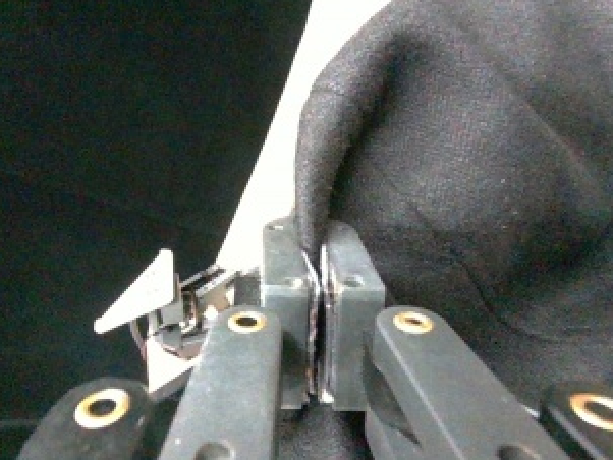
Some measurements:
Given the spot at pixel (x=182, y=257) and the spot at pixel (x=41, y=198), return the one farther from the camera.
spot at pixel (x=182, y=257)
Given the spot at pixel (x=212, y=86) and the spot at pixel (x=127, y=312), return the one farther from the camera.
spot at pixel (x=212, y=86)
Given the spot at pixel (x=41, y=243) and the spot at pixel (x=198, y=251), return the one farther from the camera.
spot at pixel (x=198, y=251)
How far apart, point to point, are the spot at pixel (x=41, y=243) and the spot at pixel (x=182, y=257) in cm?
40.8
